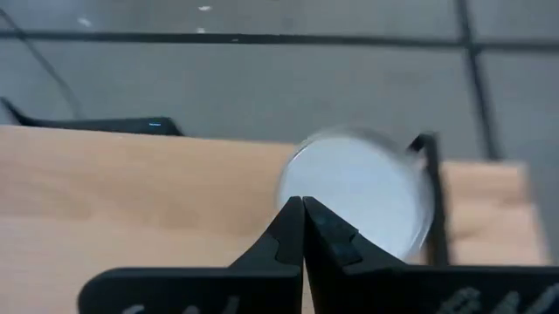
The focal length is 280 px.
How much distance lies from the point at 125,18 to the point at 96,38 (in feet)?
0.68

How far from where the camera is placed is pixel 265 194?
0.762 ft

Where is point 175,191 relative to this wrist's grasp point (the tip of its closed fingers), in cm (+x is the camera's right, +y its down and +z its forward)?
(-9.6, 0.9, 12.8)

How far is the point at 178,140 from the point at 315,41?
4.833 ft

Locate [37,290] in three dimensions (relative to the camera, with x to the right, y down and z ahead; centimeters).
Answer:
(-18.3, 10.0, 21.4)

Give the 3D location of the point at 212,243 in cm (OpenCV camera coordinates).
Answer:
(-5.0, 6.6, 22.0)

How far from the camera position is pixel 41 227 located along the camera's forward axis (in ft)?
0.76

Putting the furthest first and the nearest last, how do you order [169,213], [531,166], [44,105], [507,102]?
[44,105] > [507,102] > [531,166] > [169,213]

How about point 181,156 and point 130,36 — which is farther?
point 130,36

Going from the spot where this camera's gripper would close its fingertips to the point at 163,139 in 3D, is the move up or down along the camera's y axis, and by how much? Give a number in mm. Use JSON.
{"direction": "up", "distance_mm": 35}

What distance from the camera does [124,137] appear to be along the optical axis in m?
0.26

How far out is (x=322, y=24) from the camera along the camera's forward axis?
5.268ft

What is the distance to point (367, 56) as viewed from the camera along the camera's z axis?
150.1 centimetres

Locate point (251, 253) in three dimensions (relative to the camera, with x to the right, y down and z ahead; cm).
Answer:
(-0.6, 2.2, 6.5)

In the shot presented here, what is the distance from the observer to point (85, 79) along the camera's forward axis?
1.54 m

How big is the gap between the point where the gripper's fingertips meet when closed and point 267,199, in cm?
12.4

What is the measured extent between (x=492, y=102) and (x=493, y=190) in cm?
129.6

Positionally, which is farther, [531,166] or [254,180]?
[531,166]

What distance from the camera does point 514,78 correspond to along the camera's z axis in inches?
55.55

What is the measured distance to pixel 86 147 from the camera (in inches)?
10.13

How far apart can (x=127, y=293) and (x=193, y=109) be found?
1.47 m

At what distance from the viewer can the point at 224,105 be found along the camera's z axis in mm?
1425

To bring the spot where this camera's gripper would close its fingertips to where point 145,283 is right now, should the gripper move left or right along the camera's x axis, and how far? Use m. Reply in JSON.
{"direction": "left", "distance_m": 0.027}

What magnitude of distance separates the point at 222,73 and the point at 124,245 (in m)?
1.39

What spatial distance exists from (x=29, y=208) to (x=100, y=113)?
1.42m

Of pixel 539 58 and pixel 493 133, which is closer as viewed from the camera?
pixel 493 133

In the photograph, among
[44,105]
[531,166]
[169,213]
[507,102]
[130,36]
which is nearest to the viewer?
[169,213]
